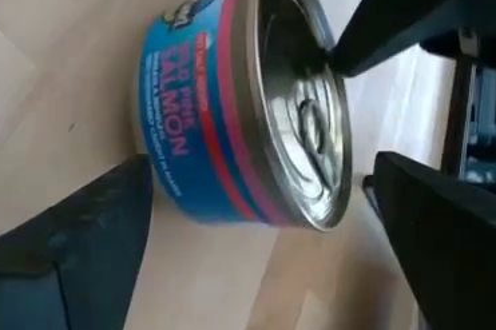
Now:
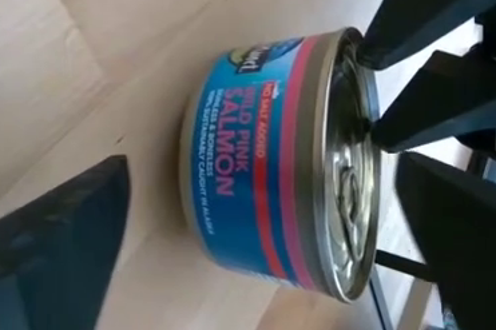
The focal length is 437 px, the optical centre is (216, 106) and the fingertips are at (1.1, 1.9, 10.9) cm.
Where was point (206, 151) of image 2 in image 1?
[154, 116]
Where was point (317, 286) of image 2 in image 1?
[291, 222]
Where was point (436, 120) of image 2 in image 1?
[389, 36]
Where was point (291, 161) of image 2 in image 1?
[233, 108]
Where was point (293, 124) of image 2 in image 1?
[228, 71]
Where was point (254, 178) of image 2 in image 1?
[204, 132]
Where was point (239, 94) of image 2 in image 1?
[175, 52]
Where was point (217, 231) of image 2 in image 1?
[183, 192]
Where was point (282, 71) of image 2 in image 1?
[212, 19]
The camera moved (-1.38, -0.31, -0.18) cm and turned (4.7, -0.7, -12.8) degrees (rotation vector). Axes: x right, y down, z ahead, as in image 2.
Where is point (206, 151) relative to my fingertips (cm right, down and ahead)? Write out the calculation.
Match in image 1: (154, 116)
Lens distortion: small
Without the rotation = (154, 116) rotated by (-4.7, 0.7, 12.8) degrees = (154, 138)
Disparity in x = 154 - 206 = -52 px
Pixels from centre = 154 - 216 = -62 px
Depth = (focal length × move right - pixels from centre × move ahead) / disparity = (437 × (-1.38) - (-62) × (-0.18)) / (-52) = (-603.06 - 11.16) / (-52) = -614.22 / (-52) = 11.8 cm
Right of the camera = (x - centre x) × depth / focal length = (206 - 216) × 11.8 / 437 = -0.3 cm
Down from the camera = (y - centre y) × depth / focal length = (151 - 106) × 11.8 / 437 = 1.2 cm
Offset = (right, down, depth) - fingertips = (-0.3, 1.2, 11.8) - (1.1, 1.9, 10.9) = (-1.4, -0.7, 0.9) cm
Would closing now pinch that exact spot? maybe
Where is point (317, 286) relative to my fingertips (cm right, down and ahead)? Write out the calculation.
Match in image 1: (291, 222)
Lens distortion: small
Without the rotation = (291, 222) rotated by (-4.7, 0.7, 12.8) degrees = (266, 276)
Disparity in x = 266 - 317 = -51 px
Pixels from centre = 266 - 216 = 50 px
Depth = (focal length × move right - pixels from centre × move ahead) / disparity = (437 × (-1.38) - 50 × (-0.18)) / (-51) = (-603.06 - (-9)) / (-51) = -594.06 / (-51) = 11.6 cm
Right of the camera = (x - centre x) × depth / focal length = (317 - 216) × 11.6 / 437 = 2.7 cm
Down from the camera = (y - centre y) × depth / focal length = (286 - 106) × 11.6 / 437 = 4.8 cm
Offset = (right, down, depth) - fingertips = (2.7, 4.8, 11.6) - (1.1, 1.9, 10.9) = (1.6, 2.9, 0.7) cm
Would closing now pinch that exact spot? no
